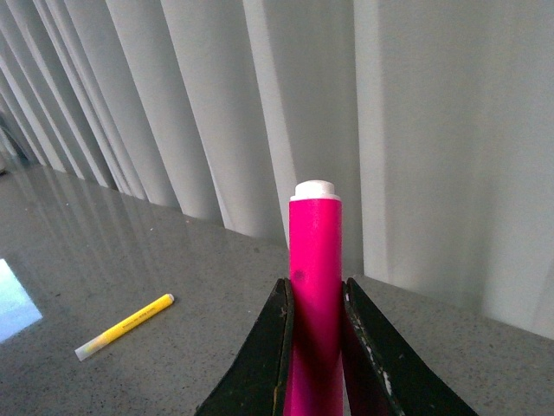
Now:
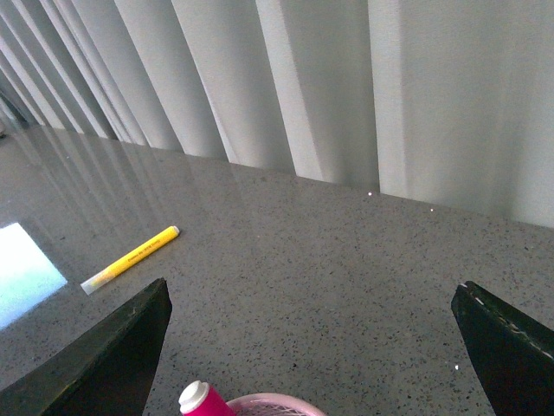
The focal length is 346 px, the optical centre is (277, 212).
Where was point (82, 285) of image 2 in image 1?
[76, 351]
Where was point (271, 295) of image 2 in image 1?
hidden
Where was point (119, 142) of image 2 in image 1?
[118, 193]
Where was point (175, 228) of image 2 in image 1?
[170, 296]
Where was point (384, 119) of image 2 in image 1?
[369, 214]
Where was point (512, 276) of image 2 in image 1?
[477, 373]
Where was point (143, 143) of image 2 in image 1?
[142, 197]
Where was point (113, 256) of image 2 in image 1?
[108, 319]
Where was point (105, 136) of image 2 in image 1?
[105, 185]
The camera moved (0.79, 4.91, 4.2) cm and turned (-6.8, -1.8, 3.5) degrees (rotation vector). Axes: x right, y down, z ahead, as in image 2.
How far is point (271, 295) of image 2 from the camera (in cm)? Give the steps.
In image 1: hidden, so can't triangulate
Depth by eye ~ 35.9 cm
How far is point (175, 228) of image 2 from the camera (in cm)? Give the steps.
In image 1: (170, 296)
Lens distortion: small
With the camera's turn undone = (170, 296) rotated by (6.8, 1.8, -3.5) degrees = (188, 259)
Disparity in y = 259 - 228 = 31 px
Pixels from centre = 259 - 212 = 47 px
Depth = (focal length * move down - pixels from centre * move ahead) / disparity = (346 * 4.91 - 47 * 4.2) / 31 = (1698.86 - 197.4) / 31 = 1501.46 / 31 = 48.4 cm
